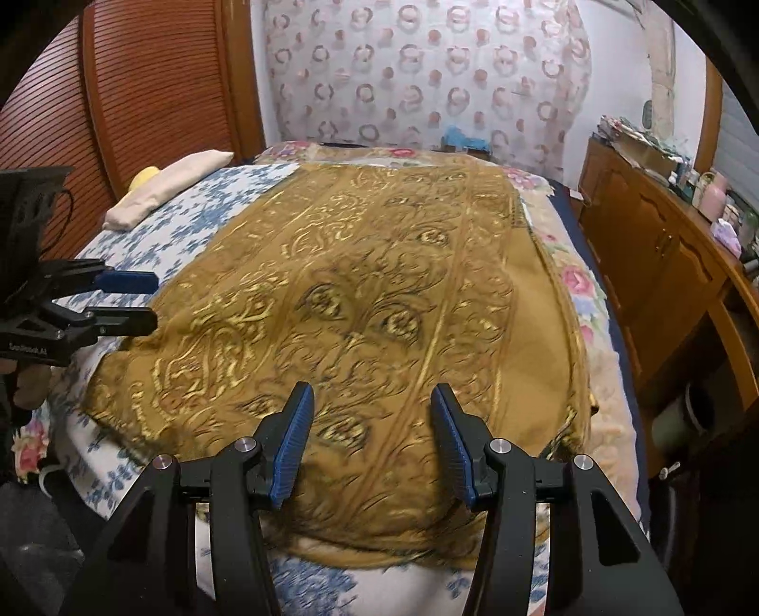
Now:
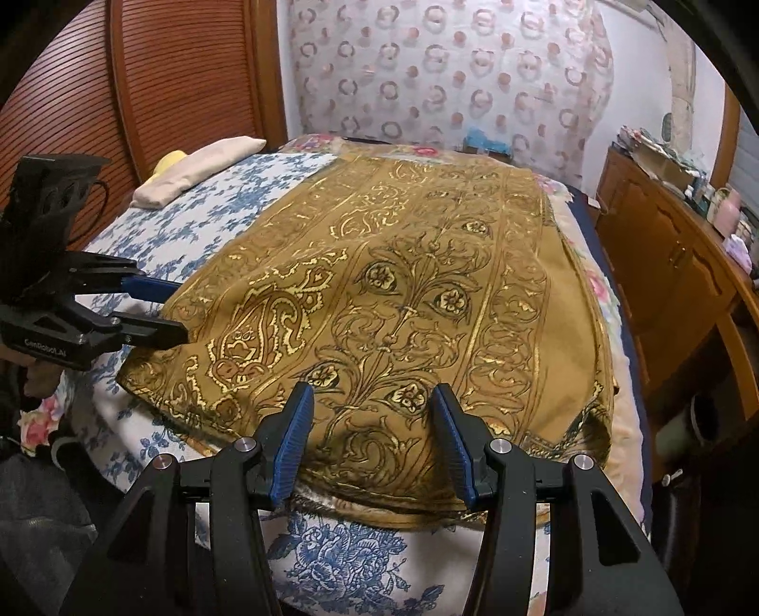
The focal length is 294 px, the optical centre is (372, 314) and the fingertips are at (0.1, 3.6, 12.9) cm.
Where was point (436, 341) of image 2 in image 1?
[383, 370]
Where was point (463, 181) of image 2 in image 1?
[427, 184]
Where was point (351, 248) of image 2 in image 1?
[294, 270]
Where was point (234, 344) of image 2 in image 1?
[178, 374]
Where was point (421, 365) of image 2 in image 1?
[362, 398]
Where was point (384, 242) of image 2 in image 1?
[329, 262]
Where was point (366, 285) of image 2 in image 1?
[309, 310]
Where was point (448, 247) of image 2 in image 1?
[398, 263]
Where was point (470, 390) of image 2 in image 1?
[419, 422]
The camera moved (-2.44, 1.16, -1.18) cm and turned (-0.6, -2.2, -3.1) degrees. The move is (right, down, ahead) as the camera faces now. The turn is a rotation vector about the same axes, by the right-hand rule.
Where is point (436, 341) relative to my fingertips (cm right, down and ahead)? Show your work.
In image 1: (383, 370)
Lens distortion: small
With the camera's turn undone = (383, 370) rotated by (0.6, 2.2, 3.1) degrees = (391, 368)
Parallax in x = 391 - 436 = -45 px
Pixels from centre = 391 - 372 = 19 px
Depth = (focal length * move right - pixels from centre * move ahead) / parallax = (294 * (-2.44) - 19 * (-1.18)) / (-45) = (-717.36 - (-22.42)) / (-45) = -694.94 / (-45) = 15.4 cm
Right of the camera = (x - centre x) * depth / focal length = (436 - 372) * 15.4 / 294 = 3.4 cm
Down from the camera = (y - centre y) * depth / focal length = (341 - 314) * 15.4 / 294 = 1.4 cm
From the fingertips = (right, down, depth) - fingertips = (3.4, 1.4, 15.4) - (0.1, 3.6, 12.9) = (3.3, -2.2, 2.5) cm
If I closed now, would that point be between the fingertips? no
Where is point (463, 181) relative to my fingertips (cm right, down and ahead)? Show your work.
In image 1: (427, 184)
Lens distortion: too large to triangulate
Depth by eye: about 28.1 cm
Right of the camera: about 9.8 cm
Down from the camera: about -14.3 cm
From the fingertips = (right, down, depth) - fingertips = (9.8, -14.3, 28.1) - (0.1, 3.6, 12.9) = (9.7, -17.9, 15.2) cm
If I closed now, would that point be between the fingertips? no
